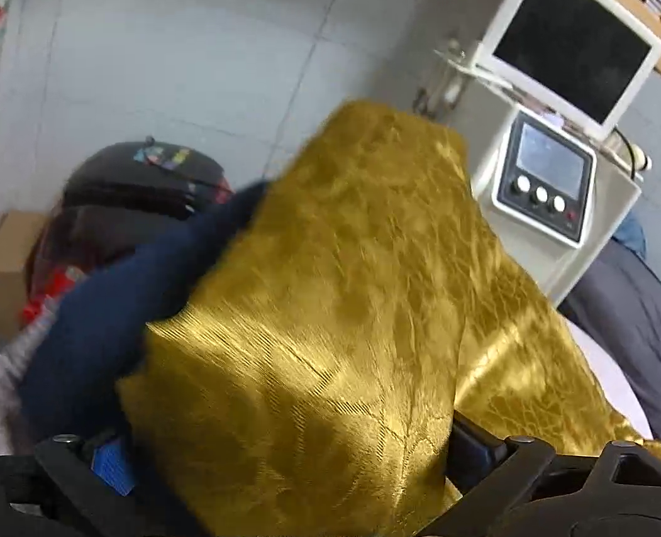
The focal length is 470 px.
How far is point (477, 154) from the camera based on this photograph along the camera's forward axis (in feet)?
2.516

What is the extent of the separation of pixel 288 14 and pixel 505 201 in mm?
601

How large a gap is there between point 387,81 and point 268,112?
292mm

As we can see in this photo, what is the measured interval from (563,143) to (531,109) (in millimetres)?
90

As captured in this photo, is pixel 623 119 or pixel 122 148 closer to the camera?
pixel 122 148

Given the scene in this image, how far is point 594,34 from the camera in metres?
0.735

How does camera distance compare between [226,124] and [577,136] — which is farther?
[226,124]

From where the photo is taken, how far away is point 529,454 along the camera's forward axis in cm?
9.2

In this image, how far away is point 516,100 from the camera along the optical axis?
784 mm

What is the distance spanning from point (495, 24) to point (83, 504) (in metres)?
0.929

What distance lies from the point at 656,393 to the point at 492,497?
110.0 cm

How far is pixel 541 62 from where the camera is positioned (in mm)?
794

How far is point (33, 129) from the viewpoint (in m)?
0.897

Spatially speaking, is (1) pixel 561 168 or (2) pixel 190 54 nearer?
(1) pixel 561 168

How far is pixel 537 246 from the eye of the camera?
2.661ft

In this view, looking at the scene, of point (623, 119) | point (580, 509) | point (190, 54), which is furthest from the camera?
point (623, 119)

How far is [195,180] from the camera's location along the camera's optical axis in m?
0.917

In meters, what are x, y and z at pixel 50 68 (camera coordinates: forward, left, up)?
(0.834, 0.604, 0.455)

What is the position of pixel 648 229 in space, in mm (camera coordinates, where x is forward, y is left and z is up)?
(1628, -1330, 181)

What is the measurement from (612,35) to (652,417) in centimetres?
81.2

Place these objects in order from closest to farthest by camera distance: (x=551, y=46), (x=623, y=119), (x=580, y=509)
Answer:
(x=580, y=509) < (x=551, y=46) < (x=623, y=119)

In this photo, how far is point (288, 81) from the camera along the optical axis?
101.2 centimetres

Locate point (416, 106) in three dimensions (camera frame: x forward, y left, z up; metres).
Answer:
(0.928, -0.182, 0.337)
